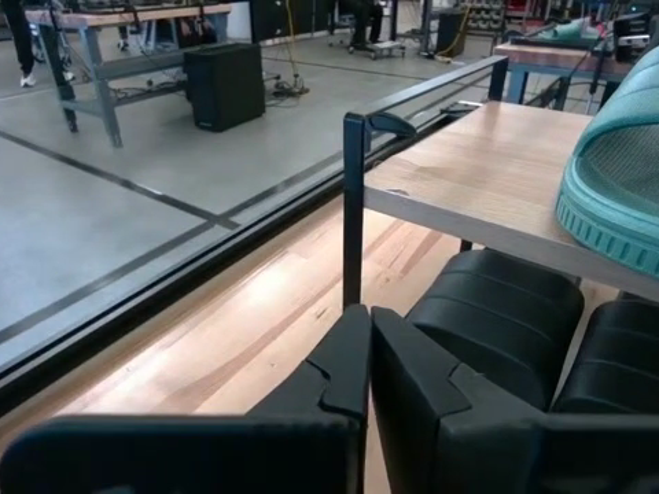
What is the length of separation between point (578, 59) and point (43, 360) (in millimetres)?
1791

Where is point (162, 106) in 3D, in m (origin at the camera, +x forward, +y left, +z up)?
(4.251, 1.589, 1.341)

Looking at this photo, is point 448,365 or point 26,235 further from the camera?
point 26,235

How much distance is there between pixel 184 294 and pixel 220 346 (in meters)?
0.074

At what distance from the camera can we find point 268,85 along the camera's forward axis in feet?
14.806

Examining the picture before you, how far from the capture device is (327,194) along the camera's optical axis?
1.794ft

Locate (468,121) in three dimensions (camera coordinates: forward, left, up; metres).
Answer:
(0.302, -0.095, 0.086)

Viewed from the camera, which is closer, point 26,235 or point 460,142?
point 460,142

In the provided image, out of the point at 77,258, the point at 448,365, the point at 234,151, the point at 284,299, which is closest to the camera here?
the point at 448,365

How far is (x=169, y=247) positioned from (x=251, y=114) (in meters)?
2.127

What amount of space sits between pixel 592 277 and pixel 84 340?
1.084 ft

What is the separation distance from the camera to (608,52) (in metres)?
1.502

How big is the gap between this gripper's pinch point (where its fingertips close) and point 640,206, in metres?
0.106

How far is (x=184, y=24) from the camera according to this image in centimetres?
371.2

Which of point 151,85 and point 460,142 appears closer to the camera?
point 460,142

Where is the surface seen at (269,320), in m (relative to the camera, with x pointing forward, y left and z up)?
(0.366, 0.049, -0.060)

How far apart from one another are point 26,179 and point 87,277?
4.525 ft

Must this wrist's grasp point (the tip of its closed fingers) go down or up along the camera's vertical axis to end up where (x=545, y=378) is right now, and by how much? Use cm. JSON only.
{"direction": "down", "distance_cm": 6.7}

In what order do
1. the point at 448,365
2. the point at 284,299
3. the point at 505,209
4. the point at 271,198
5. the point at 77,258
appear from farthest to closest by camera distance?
the point at 271,198
the point at 77,258
the point at 284,299
the point at 505,209
the point at 448,365

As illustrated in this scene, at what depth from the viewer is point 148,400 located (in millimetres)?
297

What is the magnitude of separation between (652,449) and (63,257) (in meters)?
2.400

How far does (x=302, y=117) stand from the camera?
3998 mm

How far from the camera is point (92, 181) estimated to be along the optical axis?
2.812 metres

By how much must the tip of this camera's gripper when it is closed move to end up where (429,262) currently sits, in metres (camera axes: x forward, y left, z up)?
(0.327, -0.086, 0.005)

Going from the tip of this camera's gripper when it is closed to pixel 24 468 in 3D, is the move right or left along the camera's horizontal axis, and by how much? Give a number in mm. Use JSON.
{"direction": "left", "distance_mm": 35}

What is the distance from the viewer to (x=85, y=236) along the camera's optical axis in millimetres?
2234

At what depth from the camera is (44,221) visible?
236.9cm
